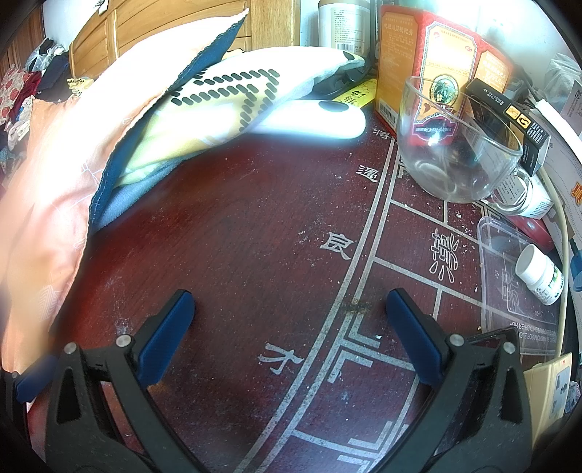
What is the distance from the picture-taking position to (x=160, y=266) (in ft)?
0.41

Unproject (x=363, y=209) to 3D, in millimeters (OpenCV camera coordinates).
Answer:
(51, -21, 146)

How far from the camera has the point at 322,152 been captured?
0.18m

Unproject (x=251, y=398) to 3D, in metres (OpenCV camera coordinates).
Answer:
(-0.017, 0.075, 0.089)

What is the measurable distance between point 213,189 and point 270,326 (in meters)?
0.10

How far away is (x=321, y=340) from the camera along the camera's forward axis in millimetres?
101

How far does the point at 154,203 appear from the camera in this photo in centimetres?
15.0

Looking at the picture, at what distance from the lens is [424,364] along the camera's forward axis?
70 millimetres

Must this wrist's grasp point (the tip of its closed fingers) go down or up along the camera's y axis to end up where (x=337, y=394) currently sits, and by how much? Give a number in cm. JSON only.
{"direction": "down", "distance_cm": 3.6}

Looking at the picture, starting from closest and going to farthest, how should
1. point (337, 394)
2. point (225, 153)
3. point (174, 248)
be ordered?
point (337, 394), point (174, 248), point (225, 153)

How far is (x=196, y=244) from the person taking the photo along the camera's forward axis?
13.2 cm

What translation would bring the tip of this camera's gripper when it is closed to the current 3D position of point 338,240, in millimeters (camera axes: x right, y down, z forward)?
(29, -37, 2)

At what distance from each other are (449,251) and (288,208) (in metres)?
0.12

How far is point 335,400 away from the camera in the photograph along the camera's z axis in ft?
0.28

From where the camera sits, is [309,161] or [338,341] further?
[309,161]

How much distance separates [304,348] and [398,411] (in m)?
0.06

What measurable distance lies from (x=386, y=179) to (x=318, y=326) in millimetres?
127

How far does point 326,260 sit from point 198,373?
0.302 feet

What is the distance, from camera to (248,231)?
5.33 inches

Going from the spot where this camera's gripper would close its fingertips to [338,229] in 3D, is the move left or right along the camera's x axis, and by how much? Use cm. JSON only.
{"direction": "right", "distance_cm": 3.0}

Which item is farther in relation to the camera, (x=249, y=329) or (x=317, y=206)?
(x=317, y=206)

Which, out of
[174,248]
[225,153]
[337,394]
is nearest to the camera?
[337,394]

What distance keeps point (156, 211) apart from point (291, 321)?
0.12 m

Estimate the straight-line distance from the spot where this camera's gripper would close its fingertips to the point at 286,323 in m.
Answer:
0.02

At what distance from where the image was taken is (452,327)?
10.4 cm

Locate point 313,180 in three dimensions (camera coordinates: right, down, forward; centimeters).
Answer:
(1.8, -4.3, 15.8)

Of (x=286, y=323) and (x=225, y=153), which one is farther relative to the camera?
(x=225, y=153)
